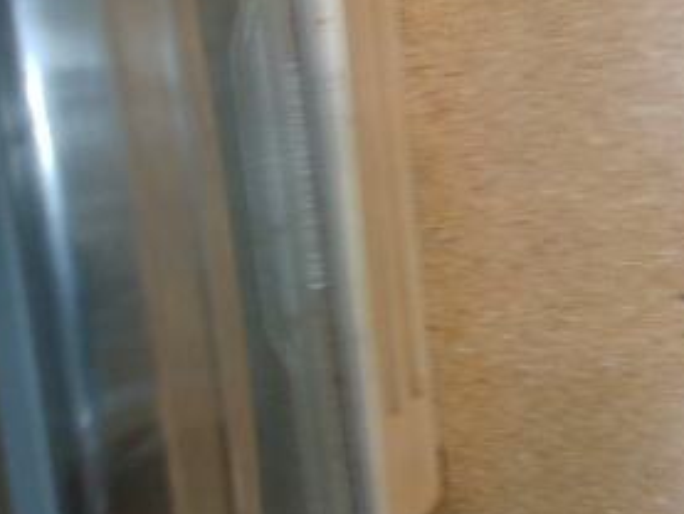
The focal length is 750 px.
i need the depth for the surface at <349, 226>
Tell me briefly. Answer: The depth is 0.238 m.
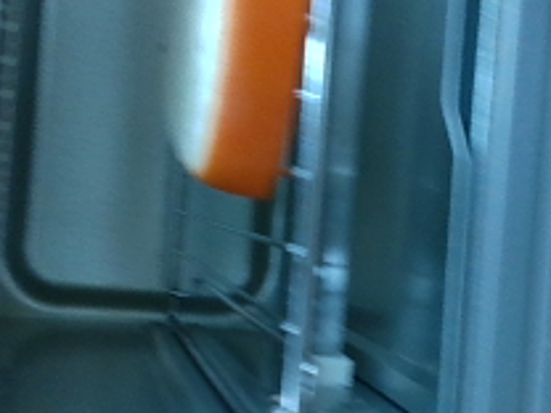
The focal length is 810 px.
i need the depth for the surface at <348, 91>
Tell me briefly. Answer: The depth is 0.316 m.
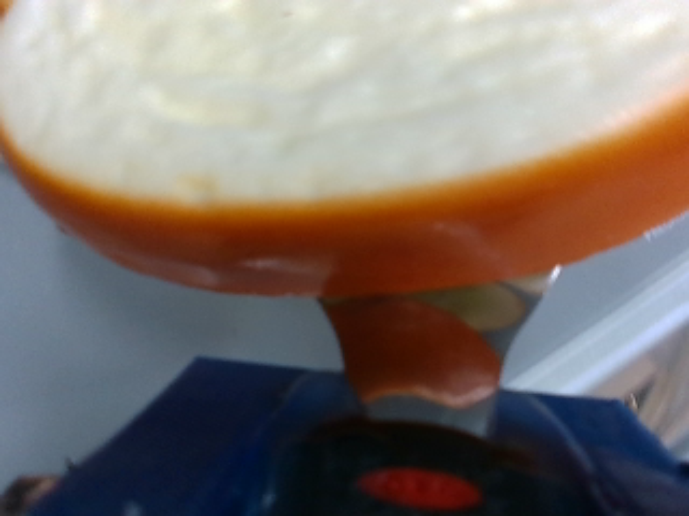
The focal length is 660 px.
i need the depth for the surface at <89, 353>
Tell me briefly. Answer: The depth is 0.138 m.
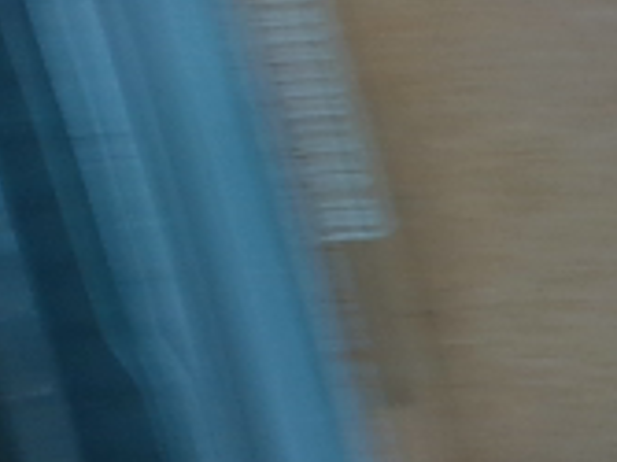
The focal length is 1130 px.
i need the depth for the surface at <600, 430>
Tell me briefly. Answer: The depth is 0.307 m.
